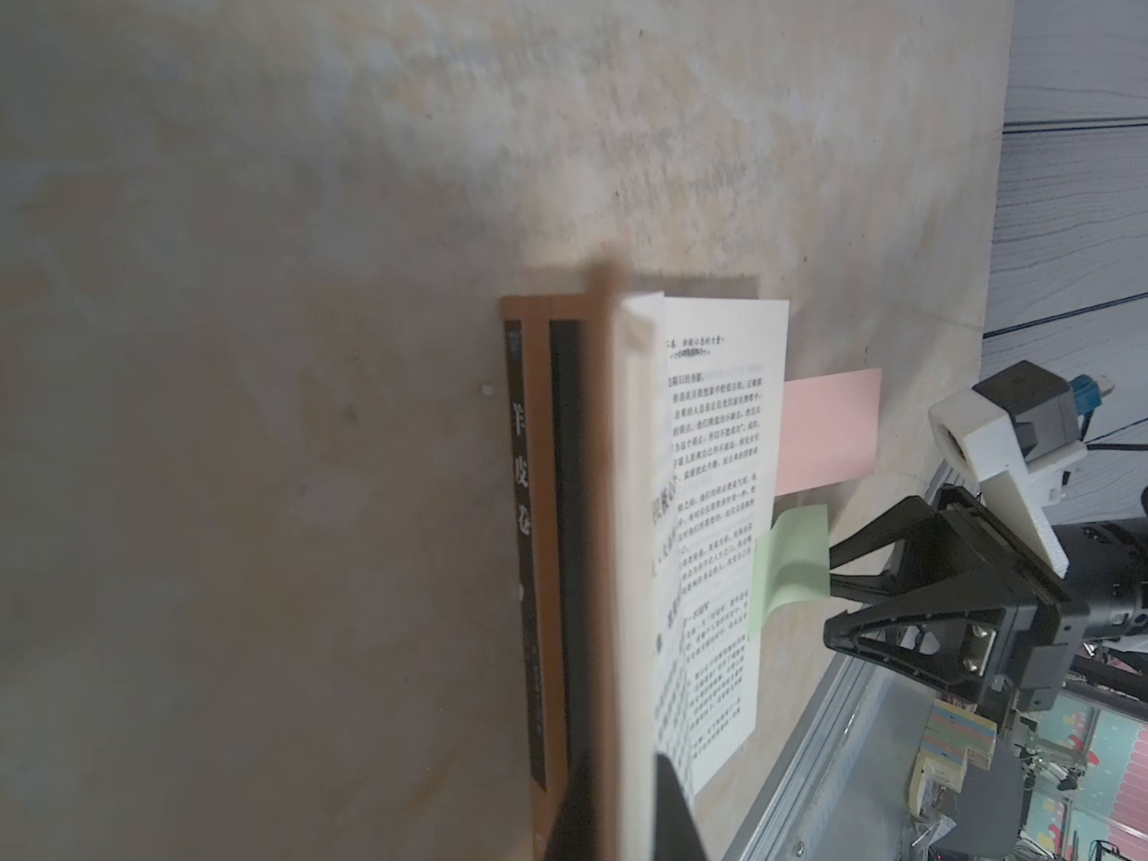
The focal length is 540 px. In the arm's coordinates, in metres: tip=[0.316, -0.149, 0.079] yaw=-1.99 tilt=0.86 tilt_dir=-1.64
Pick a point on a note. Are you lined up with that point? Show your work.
Note: at (792, 568)
Spot straight below the gripper: (410, 620)
Offset right in the picture ≈ 0.196 m
Offset up in the picture ≈ -0.044 m (measured in the arm's xy plane; from this camera angle, the point appears above the landing spot)
Picture right, in the arm's axes = (cos(yaw), sin(yaw)) = (cos(-1.99), sin(-1.99)) = (-0.407, -0.913)
Picture up, in the arm's axes = (-sin(yaw), cos(yaw)) = (0.913, -0.407)
Move = offset right * picture right + offset up * picture up = 0.196 * (-0.407, -0.913) + (-0.044) * (0.913, -0.407) = (-0.120, -0.161) m
Goal = tip + move = (0.316, -0.149) + (-0.120, -0.161) = (0.196, -0.310) m
Length of the move = sqrt((-0.120)^2 + (-0.161)^2) = 0.201 m
Lined up (within 0.02 m)? 0.201 >= 0.02, so no
